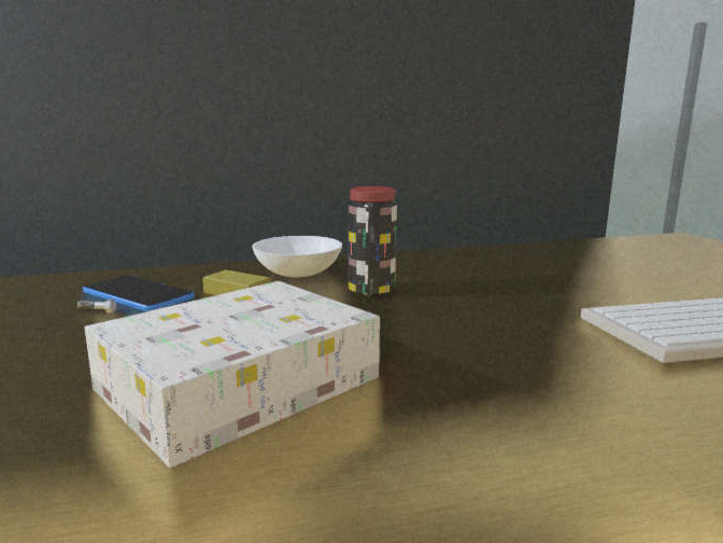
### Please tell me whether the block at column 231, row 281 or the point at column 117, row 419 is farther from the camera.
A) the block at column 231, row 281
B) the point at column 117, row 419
A) the block at column 231, row 281

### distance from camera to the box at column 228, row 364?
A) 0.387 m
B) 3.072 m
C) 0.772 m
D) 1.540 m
A) 0.387 m

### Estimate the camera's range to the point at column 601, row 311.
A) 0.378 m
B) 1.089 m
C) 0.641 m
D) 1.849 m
C) 0.641 m

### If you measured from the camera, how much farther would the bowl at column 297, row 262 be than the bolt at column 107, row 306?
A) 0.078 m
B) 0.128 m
B) 0.128 m

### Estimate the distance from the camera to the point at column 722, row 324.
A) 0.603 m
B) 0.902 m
A) 0.603 m

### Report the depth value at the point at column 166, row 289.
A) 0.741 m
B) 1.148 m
A) 0.741 m

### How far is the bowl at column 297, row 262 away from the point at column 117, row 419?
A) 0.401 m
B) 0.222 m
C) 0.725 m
A) 0.401 m

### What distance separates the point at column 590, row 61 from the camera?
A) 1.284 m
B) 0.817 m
A) 1.284 m

